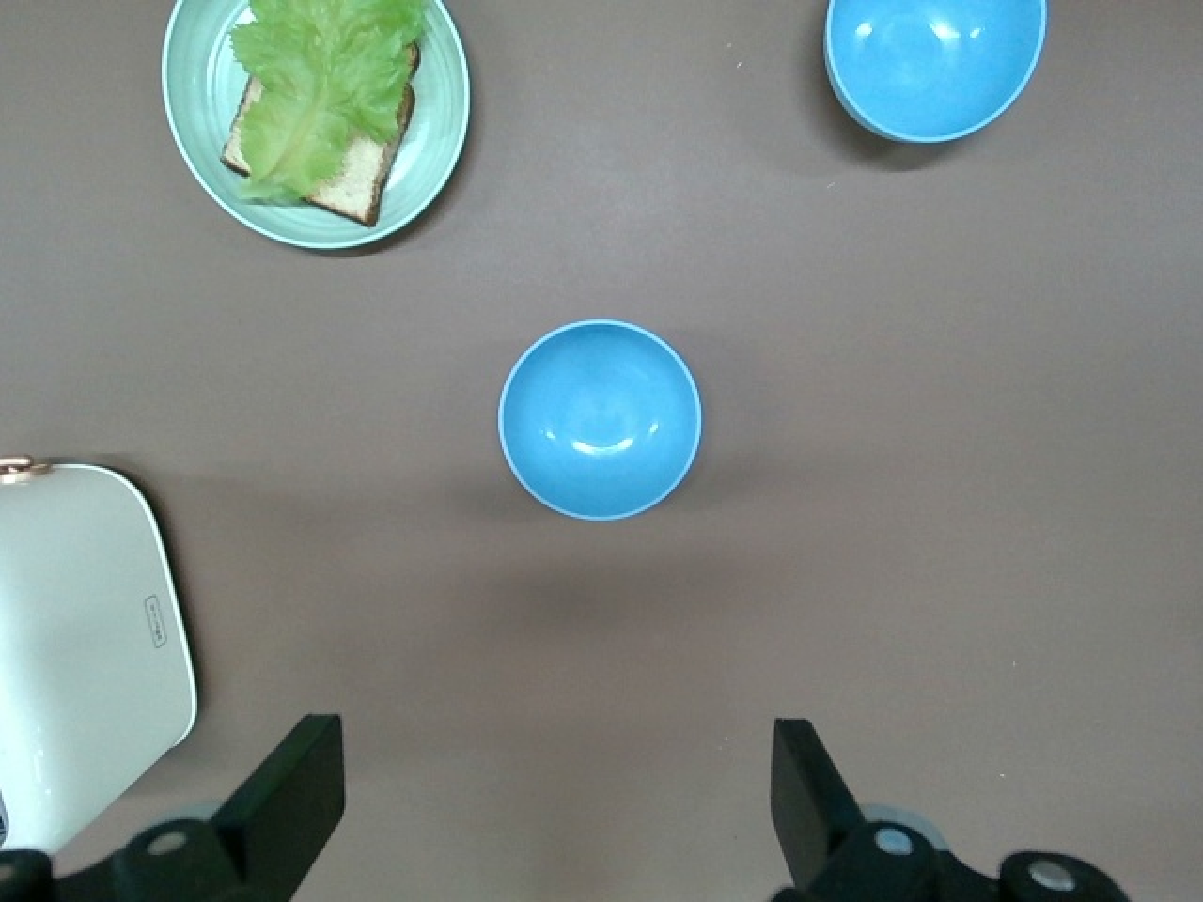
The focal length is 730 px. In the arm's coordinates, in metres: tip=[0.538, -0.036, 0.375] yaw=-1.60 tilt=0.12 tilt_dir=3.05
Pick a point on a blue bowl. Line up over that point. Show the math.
Blue bowl: pixel (598, 412)
Going straight down, the gripper lands at: (596, 437)
Gap right in the image ~ 0.001 m
Gap up in the image ~ 0.018 m
Image right, in the arm's axes = (cos(yaw), sin(yaw)) = (cos(-1.60), sin(-1.60)) = (-0.029, -1.000)
Image up, in the arm's axes = (-sin(yaw), cos(yaw)) = (1.000, -0.029)
Move = gap right * image right + gap up * image up = 0.001 * (-0.029, -1.000) + 0.018 * (1.000, -0.029) = (0.018, -0.002) m
New position = tip + move = (0.538, -0.036) + (0.018, -0.002) = (0.556, -0.038) m
Length of the move = sqrt(0.018**2 + (-0.002)**2) = 0.018 m
Lined up before the move (within 0.02 m)? 0.018 < 0.02, so yes
